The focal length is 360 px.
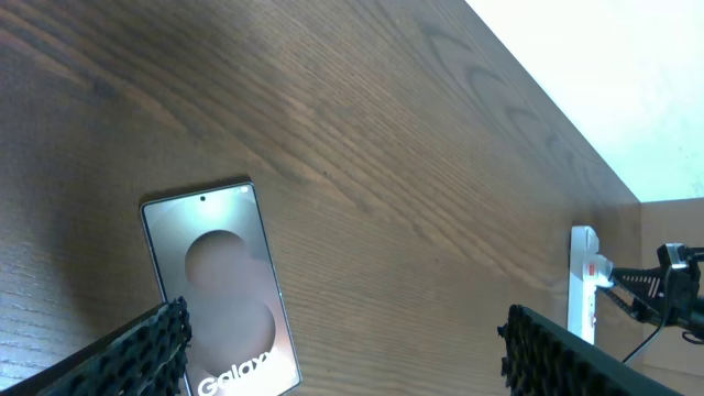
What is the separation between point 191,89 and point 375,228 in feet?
0.66

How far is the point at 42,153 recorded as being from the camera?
20.2cm

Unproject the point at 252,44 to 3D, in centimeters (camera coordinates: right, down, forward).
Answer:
(-8.4, -12.6, 29.1)

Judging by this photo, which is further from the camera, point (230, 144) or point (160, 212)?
point (230, 144)

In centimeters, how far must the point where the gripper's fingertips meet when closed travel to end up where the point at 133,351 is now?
5.0

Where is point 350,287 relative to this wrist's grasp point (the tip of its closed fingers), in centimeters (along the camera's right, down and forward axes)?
(-0.3, 4.8, 23.4)

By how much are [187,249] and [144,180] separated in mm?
53

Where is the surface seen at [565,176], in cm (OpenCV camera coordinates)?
(39.5, -4.1, 66.4)

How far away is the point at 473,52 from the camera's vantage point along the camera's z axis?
503 mm

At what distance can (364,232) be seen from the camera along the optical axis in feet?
1.14

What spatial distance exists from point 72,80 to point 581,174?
80.1 cm

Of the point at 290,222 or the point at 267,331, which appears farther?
the point at 290,222

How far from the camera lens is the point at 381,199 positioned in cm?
36.4

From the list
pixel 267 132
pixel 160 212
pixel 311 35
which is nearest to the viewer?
pixel 160 212

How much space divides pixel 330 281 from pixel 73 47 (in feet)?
0.80

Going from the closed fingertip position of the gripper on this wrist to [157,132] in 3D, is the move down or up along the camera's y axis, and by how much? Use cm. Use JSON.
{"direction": "up", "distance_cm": 7.8}

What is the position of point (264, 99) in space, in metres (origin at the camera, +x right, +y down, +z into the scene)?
(-0.074, -0.081, 0.294)

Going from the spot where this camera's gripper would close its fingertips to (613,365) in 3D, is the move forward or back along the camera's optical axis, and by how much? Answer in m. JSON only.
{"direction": "back", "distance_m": 0.032}

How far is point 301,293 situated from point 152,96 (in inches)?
7.25

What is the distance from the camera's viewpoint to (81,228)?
210 millimetres

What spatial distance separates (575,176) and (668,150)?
0.23 metres

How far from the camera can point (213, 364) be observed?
9.44 inches

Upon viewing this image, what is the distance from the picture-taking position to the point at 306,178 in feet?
1.02

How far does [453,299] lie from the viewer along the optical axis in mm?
421

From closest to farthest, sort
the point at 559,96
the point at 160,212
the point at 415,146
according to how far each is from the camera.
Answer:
the point at 160,212 < the point at 415,146 < the point at 559,96

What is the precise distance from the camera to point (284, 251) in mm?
291

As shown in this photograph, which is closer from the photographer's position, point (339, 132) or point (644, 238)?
point (339, 132)
